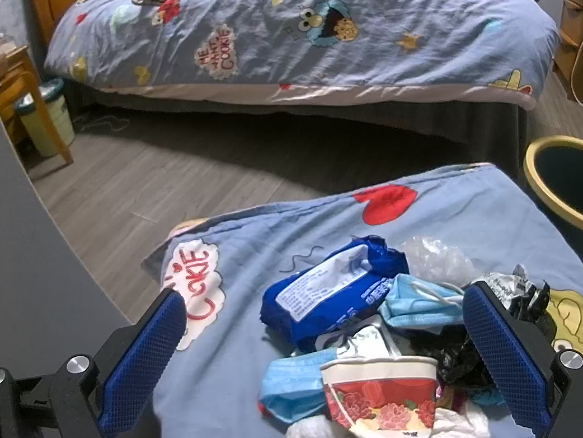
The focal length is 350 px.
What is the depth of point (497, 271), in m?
0.370
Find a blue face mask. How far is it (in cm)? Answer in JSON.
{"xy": [414, 304], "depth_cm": 28.6}
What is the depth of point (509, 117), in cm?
66.1
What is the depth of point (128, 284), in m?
0.666
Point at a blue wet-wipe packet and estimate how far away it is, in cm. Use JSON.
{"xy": [346, 289], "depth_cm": 31.9}
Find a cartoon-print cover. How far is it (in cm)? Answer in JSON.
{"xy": [402, 23], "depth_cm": 65.3}
